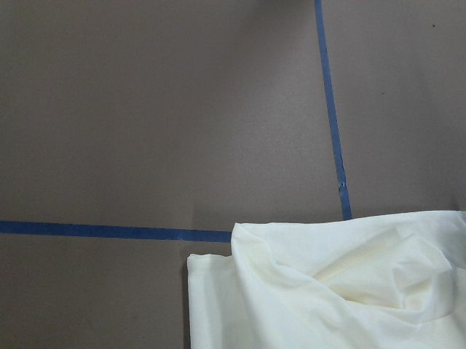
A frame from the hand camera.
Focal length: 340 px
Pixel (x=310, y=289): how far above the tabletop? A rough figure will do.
2 cm
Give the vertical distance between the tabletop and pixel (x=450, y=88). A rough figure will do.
0 cm
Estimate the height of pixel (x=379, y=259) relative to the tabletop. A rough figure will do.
2 cm
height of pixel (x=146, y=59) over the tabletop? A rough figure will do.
0 cm
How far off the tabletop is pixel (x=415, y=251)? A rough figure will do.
2 cm
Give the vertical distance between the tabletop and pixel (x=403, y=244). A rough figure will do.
2 cm
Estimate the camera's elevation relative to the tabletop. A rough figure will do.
30 cm
